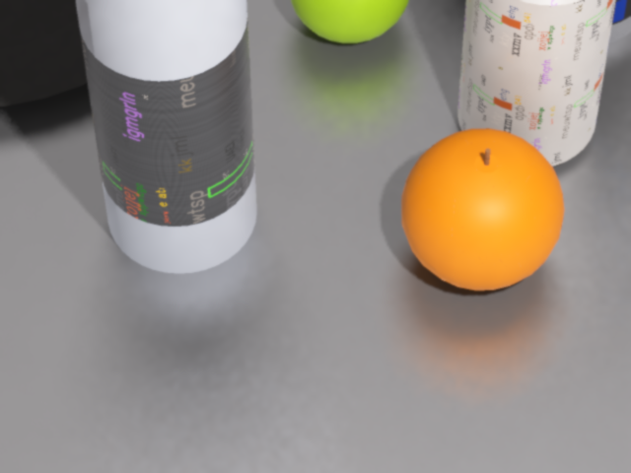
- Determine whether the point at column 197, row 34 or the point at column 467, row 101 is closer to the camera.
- the point at column 197, row 34
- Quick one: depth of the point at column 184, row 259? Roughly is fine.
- 105 cm
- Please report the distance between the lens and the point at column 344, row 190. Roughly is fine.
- 109 cm
